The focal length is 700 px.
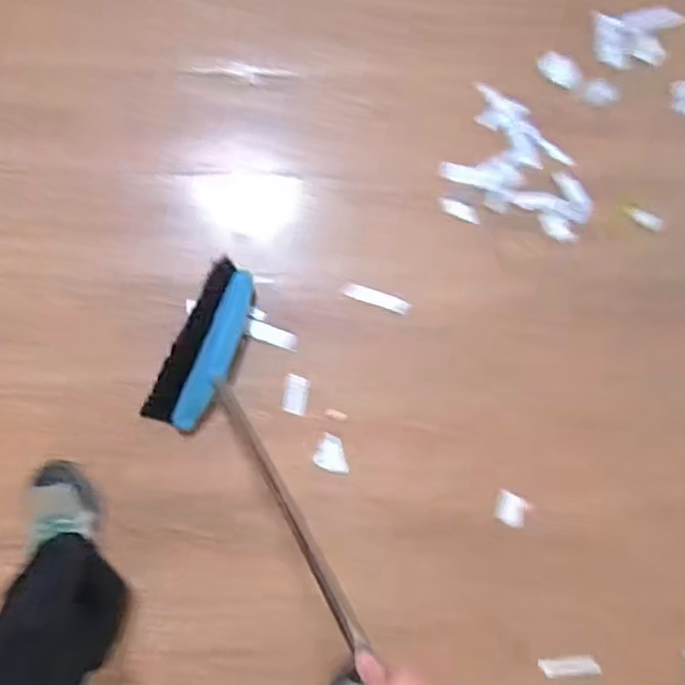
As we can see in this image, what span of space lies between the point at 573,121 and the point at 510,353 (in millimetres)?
425

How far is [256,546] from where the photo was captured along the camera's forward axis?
3.606 ft

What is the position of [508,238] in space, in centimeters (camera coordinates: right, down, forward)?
(27.3, -17.0, 115.6)

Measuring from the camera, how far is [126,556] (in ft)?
3.554

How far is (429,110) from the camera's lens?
112.7cm

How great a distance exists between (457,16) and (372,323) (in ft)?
1.633

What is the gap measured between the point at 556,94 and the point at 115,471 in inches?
37.66

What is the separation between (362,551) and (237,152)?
66.4 centimetres

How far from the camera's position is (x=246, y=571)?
109.4 cm

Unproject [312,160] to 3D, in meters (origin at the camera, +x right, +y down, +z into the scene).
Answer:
(-0.048, -0.292, 1.136)

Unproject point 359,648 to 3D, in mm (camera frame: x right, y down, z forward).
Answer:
(15, 274, 628)

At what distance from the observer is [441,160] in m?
1.137

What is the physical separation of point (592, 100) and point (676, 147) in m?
0.173

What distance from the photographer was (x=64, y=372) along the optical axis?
3.660 ft

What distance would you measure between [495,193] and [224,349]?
0.505m

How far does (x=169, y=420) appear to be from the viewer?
110.4 centimetres

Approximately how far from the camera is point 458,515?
1106mm

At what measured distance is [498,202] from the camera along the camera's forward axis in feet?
3.772
